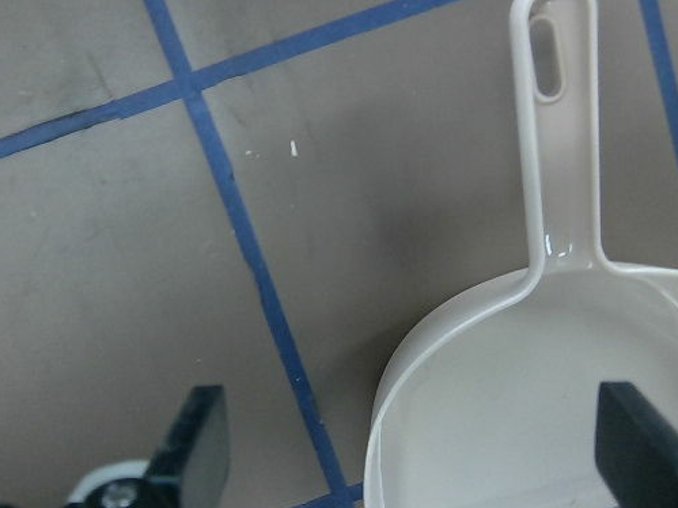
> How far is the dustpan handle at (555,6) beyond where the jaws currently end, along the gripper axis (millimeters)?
111 millimeters or so.
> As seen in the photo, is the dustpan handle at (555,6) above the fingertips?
Yes.
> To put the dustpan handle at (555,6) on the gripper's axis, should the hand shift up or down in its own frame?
To aim directly at the dustpan handle at (555,6), the end effector must shift, in its own frame, up.
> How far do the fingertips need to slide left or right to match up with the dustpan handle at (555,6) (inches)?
For the dustpan handle at (555,6): 2.3 inches to the right.
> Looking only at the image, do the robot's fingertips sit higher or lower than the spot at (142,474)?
In the image, the robot's fingertips appear higher than the spot at (142,474).
